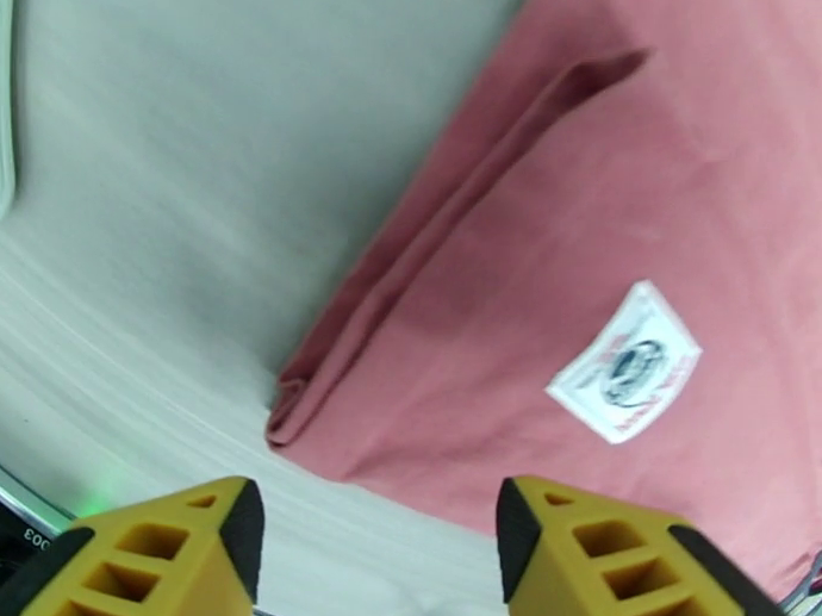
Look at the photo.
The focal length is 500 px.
Input: TCP to the black block at (2,528), side/vertical/depth components? (in metres) Round it.
Output: left: 0.15, down: 0.07, forward: 0.01
Input: How far left/right must the TCP travel to sit in line with the white stitched label at (624,361)? (in metres) Round it.
Output: right: 0.08
Input: how far away is the white stitched label at (624,361) from the camera in this shot
(in metres) Round it. Just the number.
Output: 0.13
